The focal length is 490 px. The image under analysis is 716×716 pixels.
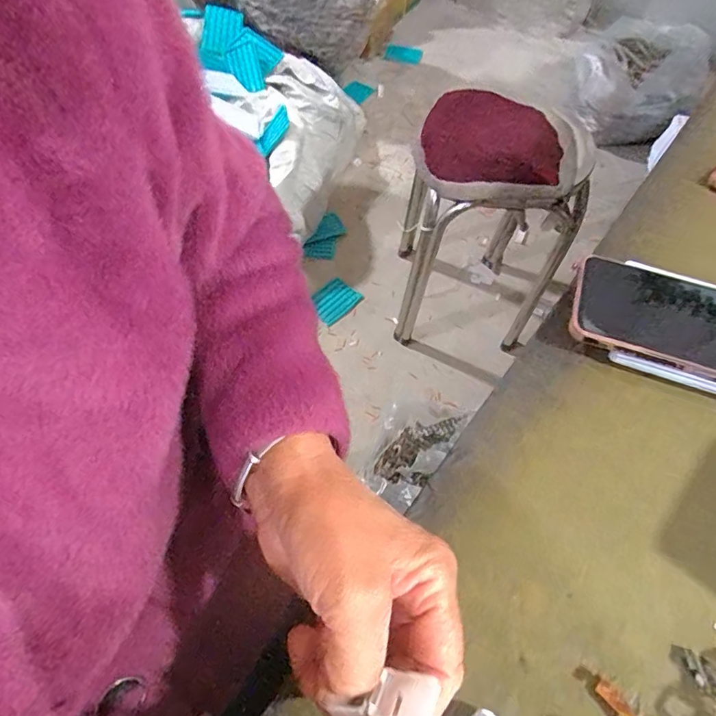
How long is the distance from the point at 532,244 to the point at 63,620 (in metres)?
1.39

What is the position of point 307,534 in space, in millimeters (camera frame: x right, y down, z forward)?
(-21, 75, 209)

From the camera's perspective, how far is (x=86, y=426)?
206 mm

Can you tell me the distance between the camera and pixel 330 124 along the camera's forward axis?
4.474ft

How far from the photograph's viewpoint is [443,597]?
22.0 centimetres

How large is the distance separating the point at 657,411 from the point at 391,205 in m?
1.21

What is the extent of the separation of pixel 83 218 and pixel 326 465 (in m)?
0.14

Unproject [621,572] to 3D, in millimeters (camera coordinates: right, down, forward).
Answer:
(160, 130, 297)

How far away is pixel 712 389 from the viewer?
35.6 centimetres

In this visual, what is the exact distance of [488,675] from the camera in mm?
266

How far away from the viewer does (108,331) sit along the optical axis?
196 mm

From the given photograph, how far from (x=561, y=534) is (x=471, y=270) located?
1.13m

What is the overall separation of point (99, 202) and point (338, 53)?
1.74m

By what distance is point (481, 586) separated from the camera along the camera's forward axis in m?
0.28

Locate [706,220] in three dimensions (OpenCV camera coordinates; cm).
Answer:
(33.4, -13.2, 46.8)

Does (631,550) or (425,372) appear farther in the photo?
(425,372)

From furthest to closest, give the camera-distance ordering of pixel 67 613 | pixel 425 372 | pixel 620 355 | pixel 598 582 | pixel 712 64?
pixel 712 64 → pixel 425 372 → pixel 620 355 → pixel 598 582 → pixel 67 613

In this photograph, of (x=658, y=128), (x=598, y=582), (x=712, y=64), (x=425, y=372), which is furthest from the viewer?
(x=658, y=128)

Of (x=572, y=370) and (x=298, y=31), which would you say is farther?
(x=298, y=31)

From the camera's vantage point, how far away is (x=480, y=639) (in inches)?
10.75

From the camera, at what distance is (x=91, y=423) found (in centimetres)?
20.6

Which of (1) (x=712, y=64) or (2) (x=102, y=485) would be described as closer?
(2) (x=102, y=485)

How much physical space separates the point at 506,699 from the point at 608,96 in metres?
1.84
